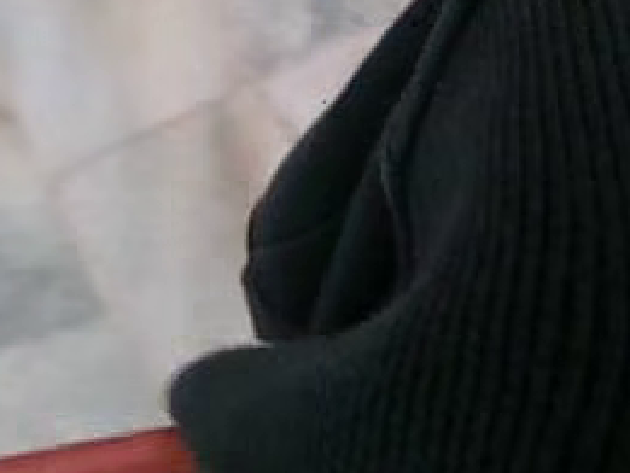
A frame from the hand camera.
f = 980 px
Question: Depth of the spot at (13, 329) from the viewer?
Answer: 86.4 cm

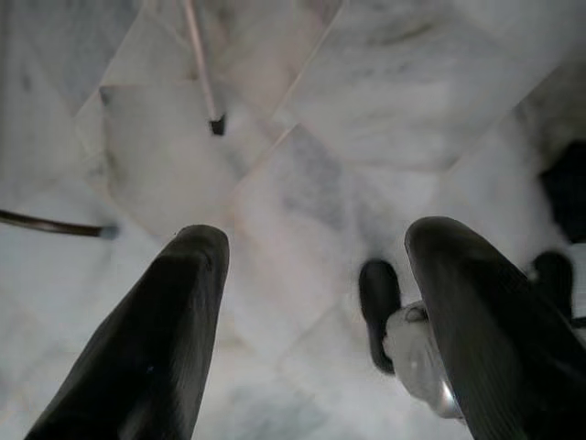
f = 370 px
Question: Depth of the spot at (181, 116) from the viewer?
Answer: 65.1 cm

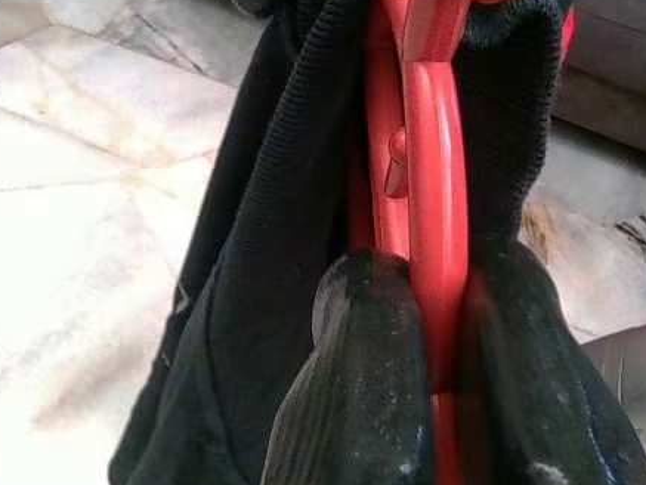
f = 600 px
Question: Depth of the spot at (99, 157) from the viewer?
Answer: 101.1 cm

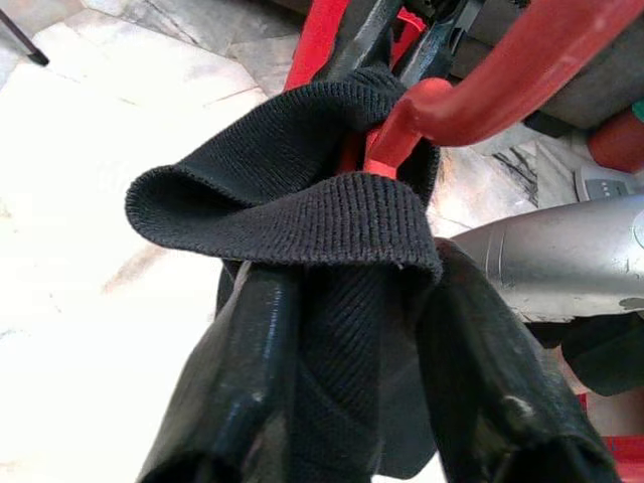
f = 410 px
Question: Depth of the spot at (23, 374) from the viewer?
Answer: 67.1 cm

